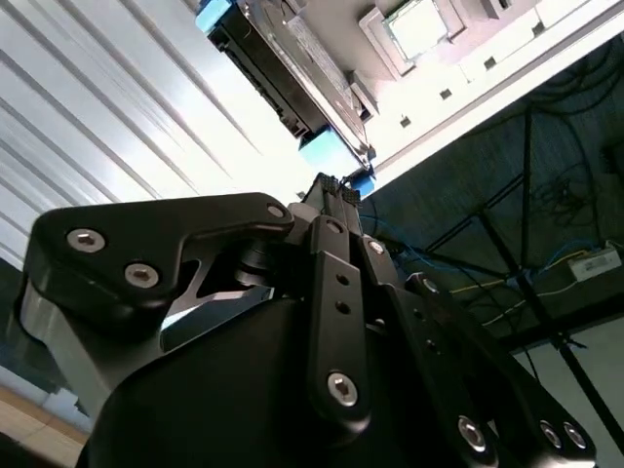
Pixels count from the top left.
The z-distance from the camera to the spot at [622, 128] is 113.7 centimetres.
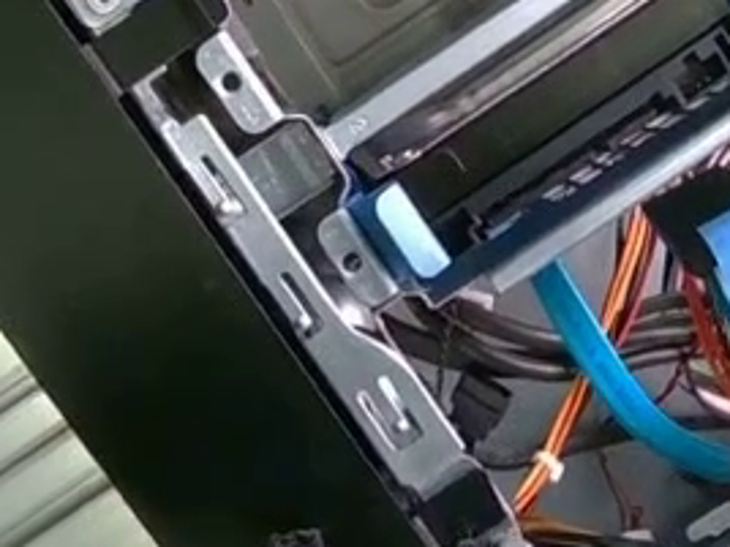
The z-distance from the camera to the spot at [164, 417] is 17.5 centimetres.
